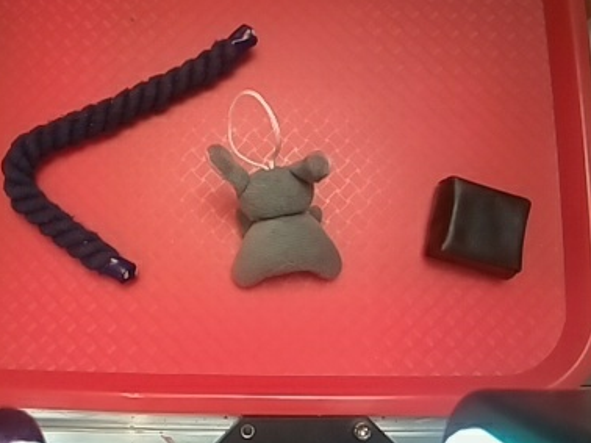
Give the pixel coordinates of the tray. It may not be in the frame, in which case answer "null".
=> (225, 359)
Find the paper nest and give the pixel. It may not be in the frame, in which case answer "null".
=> null
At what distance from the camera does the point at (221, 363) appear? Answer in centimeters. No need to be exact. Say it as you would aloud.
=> Twenty-eight centimetres.
